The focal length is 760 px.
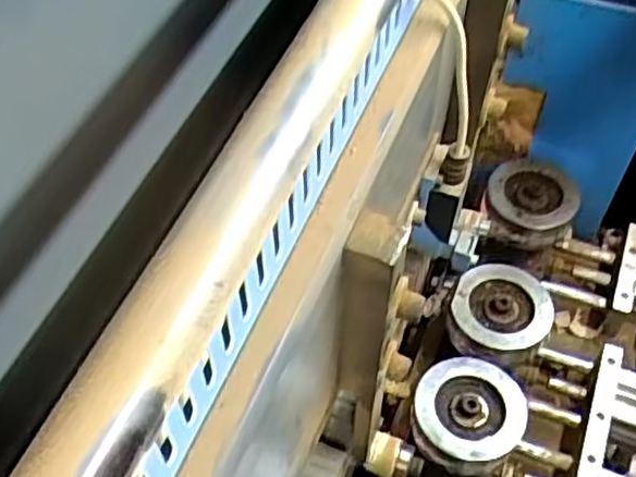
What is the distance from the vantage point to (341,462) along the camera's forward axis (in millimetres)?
440

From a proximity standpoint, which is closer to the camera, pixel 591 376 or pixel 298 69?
pixel 298 69

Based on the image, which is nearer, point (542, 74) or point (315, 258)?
point (315, 258)

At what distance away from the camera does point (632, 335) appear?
26.52 inches

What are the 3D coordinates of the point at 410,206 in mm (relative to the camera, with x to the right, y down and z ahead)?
(53, -18, 439)

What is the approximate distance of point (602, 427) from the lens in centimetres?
56.9

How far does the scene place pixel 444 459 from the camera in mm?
502

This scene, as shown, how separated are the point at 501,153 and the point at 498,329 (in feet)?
0.724

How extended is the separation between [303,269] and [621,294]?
0.429 meters

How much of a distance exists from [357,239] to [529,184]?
1.166 feet

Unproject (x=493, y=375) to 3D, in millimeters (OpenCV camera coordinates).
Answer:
(121, 94, 527)

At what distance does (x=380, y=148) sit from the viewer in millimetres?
329

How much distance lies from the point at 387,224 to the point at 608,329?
420 mm

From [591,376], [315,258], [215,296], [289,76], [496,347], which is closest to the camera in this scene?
[215,296]

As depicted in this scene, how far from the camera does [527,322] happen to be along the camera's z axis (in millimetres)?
550

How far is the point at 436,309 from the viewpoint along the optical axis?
0.574 meters

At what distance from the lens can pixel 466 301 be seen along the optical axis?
0.558 metres

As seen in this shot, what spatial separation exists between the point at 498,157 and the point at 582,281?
136 mm

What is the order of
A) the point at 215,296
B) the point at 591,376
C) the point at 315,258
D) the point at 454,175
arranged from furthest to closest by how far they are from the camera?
the point at 591,376 → the point at 454,175 → the point at 315,258 → the point at 215,296

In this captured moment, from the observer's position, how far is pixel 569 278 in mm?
677

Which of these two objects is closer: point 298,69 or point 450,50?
point 298,69

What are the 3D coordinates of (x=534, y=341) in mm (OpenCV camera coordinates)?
(153, 73, 544)

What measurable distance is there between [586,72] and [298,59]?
518 millimetres
